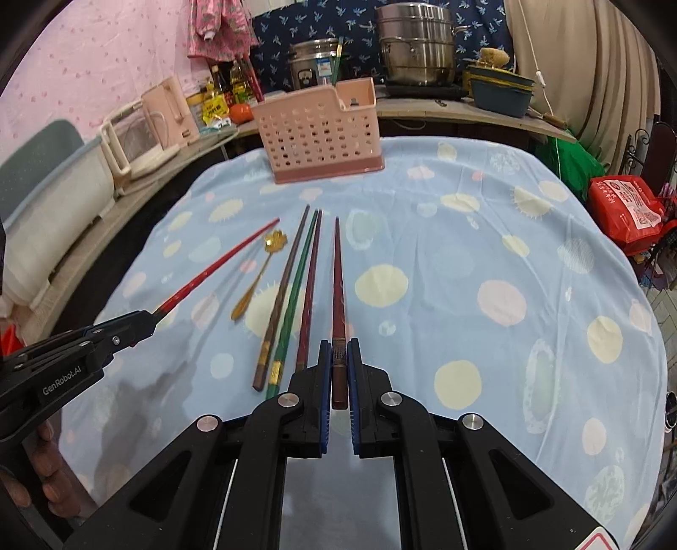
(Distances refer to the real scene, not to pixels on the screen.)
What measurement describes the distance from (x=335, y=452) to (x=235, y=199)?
398 millimetres

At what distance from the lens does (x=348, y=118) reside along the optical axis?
12.75 inches

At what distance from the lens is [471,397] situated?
15.0 cm

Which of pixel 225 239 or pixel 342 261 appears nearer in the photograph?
pixel 342 261

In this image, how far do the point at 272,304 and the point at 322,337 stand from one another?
63 mm

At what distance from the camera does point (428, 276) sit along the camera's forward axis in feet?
0.743

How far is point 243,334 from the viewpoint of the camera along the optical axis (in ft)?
0.719

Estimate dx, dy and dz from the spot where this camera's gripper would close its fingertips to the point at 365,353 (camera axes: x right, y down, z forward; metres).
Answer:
(0.018, 0.015, 0.060)

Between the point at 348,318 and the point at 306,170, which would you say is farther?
the point at 306,170

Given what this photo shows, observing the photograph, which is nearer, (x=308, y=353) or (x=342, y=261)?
(x=308, y=353)

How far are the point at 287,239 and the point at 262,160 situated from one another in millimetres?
267

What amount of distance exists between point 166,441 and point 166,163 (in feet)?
2.235

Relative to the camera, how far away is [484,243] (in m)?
0.239

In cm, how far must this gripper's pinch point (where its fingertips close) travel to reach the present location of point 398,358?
6.9

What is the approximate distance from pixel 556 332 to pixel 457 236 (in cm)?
14.1

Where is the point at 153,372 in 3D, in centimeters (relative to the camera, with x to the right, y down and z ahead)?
(-18.4, 8.7, 20.0)

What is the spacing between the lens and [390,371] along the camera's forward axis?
0.177 meters

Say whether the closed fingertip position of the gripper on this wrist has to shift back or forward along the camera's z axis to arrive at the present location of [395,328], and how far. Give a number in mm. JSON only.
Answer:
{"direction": "forward", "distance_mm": 69}

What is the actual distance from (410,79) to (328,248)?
0.790 meters

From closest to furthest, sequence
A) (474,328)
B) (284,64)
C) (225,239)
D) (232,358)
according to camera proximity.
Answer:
(474,328) < (232,358) < (225,239) < (284,64)

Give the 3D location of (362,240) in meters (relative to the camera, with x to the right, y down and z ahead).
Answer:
(0.023, -0.047, 0.275)

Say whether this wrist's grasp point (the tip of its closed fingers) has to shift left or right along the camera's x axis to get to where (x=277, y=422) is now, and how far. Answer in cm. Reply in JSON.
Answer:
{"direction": "left", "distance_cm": 1.9}

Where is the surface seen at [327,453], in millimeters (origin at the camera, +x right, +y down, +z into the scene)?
(-8, 109, 145)

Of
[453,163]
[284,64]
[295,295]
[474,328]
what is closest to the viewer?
[474,328]

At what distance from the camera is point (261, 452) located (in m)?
0.055

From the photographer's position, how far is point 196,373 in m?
0.197

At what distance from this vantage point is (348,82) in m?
0.323
